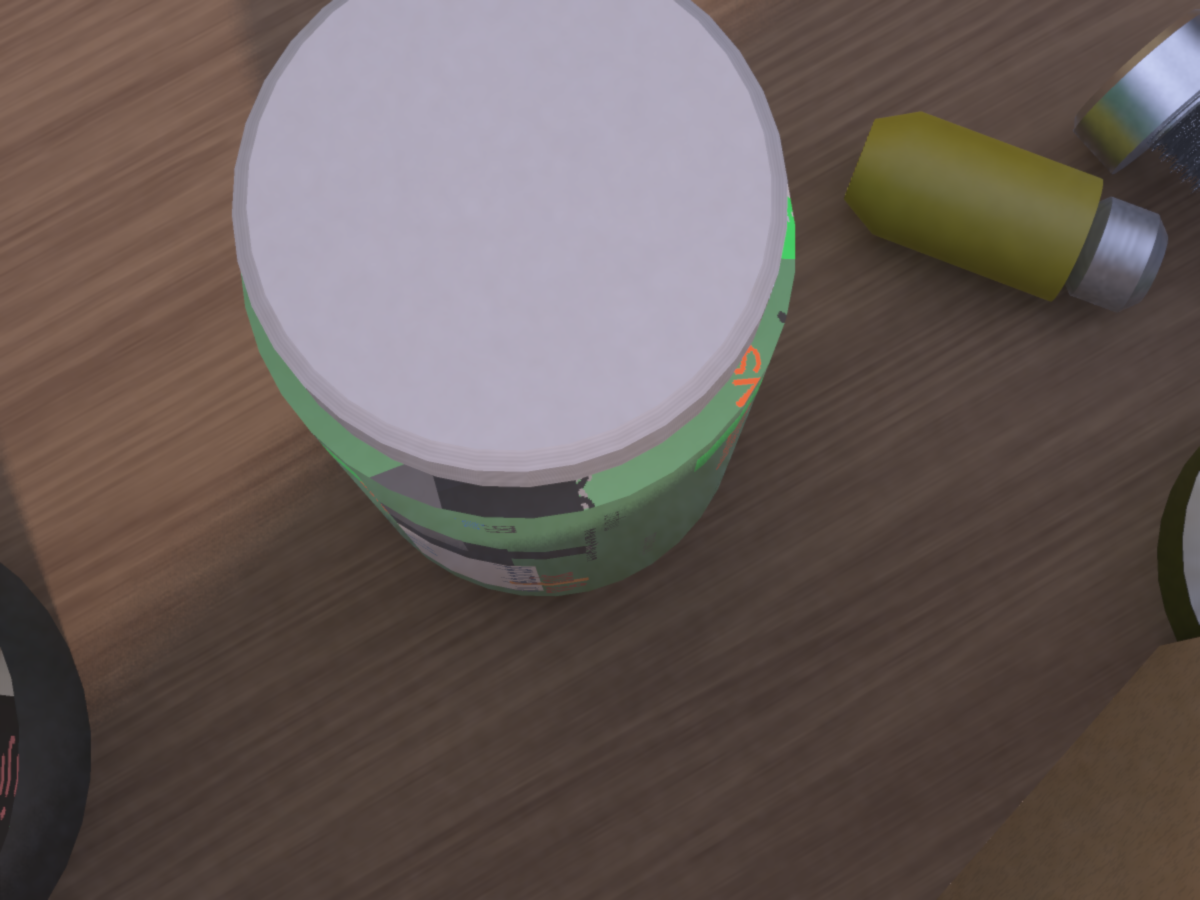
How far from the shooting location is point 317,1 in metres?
0.340

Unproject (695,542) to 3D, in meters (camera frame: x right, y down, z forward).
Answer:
(0.017, 0.016, 0.323)

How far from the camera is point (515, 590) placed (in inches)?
12.12

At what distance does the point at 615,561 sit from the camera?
283mm

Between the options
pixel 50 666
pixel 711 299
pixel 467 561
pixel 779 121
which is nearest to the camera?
pixel 711 299

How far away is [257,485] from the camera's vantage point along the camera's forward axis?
1.066ft

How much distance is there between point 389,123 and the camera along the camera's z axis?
204 mm

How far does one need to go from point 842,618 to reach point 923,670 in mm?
17

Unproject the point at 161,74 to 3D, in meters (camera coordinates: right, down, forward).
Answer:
(-0.081, -0.069, 0.338)

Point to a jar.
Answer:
(518,270)

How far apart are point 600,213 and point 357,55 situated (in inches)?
1.29

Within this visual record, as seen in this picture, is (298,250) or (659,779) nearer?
(298,250)

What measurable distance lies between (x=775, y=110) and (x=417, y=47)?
5.59 inches

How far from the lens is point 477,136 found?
0.204m

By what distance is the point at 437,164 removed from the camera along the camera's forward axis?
8.00 inches

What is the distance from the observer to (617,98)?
20.5 cm

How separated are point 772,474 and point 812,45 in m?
0.080

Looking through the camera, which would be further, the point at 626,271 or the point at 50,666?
the point at 50,666
